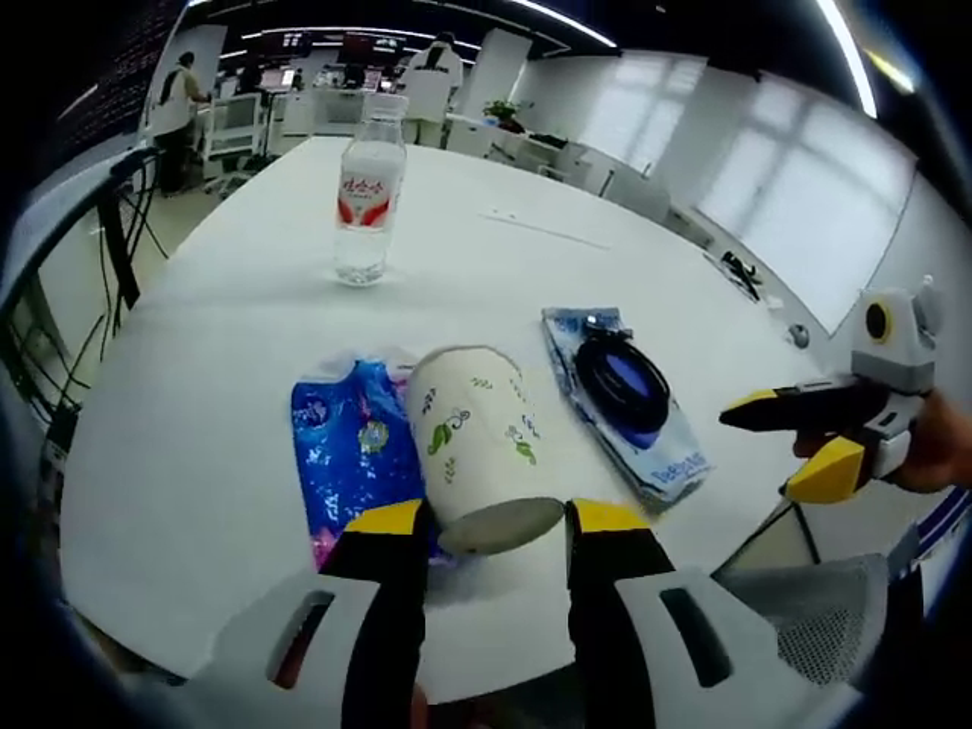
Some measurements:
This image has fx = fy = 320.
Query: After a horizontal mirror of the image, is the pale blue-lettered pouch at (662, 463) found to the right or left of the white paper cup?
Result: left
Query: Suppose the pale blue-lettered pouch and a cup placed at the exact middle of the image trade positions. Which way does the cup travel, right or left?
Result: right
